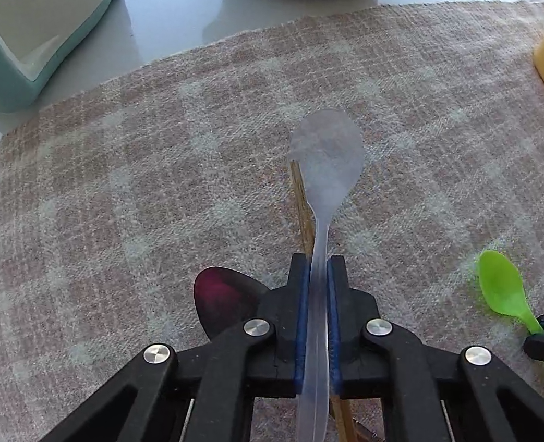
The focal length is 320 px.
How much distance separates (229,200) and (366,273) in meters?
0.07

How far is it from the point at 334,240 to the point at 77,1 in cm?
22.6

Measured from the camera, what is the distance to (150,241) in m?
0.14

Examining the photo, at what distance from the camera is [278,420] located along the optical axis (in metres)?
0.12

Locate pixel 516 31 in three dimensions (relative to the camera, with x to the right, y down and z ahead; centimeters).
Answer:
(23.3, -18.0, 20.2)

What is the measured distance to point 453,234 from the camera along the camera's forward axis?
0.472 ft

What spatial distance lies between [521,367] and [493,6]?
327mm

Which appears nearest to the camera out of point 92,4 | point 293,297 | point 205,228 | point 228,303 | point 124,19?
point 293,297

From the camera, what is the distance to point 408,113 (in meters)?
0.17

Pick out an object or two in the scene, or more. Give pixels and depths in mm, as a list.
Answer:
- checked cloth (105, 192): 149 mm

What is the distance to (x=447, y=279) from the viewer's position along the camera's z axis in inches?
5.43

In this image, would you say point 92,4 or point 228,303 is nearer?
point 228,303

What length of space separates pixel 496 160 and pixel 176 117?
0.19 meters

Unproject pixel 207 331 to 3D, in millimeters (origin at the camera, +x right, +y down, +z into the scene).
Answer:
(-26, 44, 121)

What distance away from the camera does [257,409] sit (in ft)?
0.40

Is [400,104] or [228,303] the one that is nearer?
[228,303]

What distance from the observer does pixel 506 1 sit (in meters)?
0.23

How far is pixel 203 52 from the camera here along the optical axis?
0.18 meters
